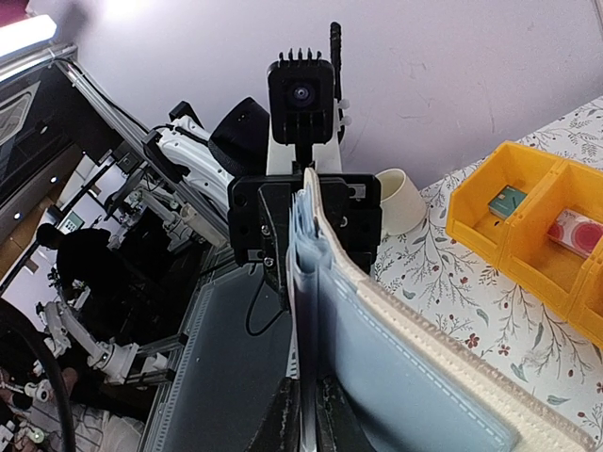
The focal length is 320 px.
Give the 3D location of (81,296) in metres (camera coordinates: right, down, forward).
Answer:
(-2.115, 0.685, 2.515)

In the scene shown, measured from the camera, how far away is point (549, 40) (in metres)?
0.433

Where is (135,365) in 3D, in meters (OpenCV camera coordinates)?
(-0.536, 0.452, 0.862)

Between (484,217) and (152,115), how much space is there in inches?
27.49

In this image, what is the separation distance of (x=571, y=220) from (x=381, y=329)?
1.416 feet

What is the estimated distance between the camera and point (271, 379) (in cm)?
52.0

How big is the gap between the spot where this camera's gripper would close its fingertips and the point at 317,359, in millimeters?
17

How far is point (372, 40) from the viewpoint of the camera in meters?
0.510

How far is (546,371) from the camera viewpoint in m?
0.258

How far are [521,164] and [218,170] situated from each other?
1.478ft

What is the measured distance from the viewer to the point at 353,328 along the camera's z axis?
7.2 centimetres

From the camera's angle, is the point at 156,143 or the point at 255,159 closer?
the point at 255,159

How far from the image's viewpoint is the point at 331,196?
178 millimetres

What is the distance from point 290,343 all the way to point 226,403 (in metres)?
0.179

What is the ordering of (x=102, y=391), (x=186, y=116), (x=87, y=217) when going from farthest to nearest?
1. (x=87, y=217)
2. (x=102, y=391)
3. (x=186, y=116)

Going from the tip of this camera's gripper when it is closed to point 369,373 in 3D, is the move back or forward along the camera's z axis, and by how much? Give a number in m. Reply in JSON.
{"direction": "back", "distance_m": 0.025}

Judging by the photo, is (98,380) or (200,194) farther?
(98,380)

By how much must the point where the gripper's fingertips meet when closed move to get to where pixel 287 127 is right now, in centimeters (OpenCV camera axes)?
(-1.0, -10.9, 8.9)

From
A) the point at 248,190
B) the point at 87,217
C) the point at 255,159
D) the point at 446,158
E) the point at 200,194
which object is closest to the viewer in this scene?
the point at 248,190

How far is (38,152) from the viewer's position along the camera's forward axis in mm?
3505

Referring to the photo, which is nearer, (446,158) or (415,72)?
(415,72)

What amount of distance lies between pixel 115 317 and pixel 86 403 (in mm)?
2332

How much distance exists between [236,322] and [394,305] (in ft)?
2.305

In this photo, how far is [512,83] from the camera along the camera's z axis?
0.510 meters

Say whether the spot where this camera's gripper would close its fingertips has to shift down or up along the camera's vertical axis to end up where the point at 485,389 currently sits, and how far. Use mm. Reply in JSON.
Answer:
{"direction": "up", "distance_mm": 25}

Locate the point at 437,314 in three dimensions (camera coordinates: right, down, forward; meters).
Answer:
(0.189, 0.127, 0.413)

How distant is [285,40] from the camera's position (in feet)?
1.724
